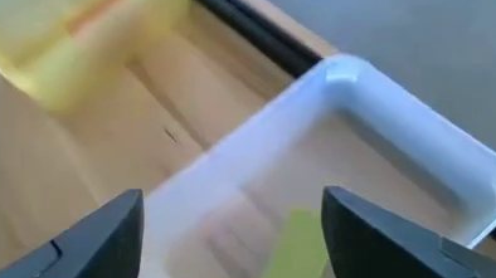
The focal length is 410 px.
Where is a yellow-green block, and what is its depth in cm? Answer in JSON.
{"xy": [292, 273], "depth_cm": 23.9}
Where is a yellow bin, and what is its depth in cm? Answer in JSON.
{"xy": [77, 5], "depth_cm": 43.4}
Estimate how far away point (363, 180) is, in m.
0.28
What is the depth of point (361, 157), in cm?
29.4
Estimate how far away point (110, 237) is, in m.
0.08
